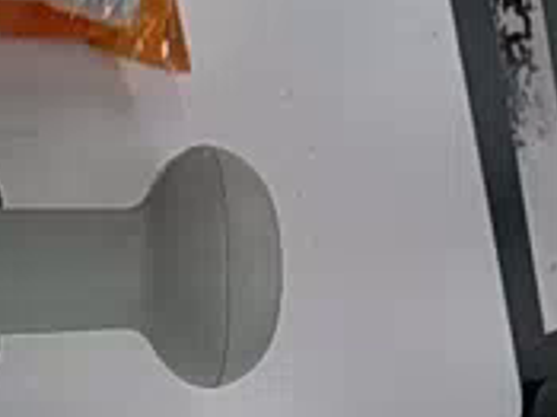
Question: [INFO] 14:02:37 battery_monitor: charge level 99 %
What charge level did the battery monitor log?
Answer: The battery monitor logged a charge level of 99 %.

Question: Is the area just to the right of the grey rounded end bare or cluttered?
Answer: Bare

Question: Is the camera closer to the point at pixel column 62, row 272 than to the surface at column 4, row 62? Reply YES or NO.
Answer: YES

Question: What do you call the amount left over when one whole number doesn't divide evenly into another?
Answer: It is called the remainder.

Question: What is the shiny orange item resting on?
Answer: A white surface

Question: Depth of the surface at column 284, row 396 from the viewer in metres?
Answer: 0.38 metres

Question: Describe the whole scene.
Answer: A grey object with a wide, rounded end reaches in from the left over a plain white surface. Part of a shiny orange wrapper shows at the top left. A dark strip runs down the right side, with something white and black-speckled beyond it.

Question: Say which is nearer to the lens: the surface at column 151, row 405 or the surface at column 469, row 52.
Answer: the surface at column 151, row 405

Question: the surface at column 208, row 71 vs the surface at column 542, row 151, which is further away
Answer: the surface at column 542, row 151

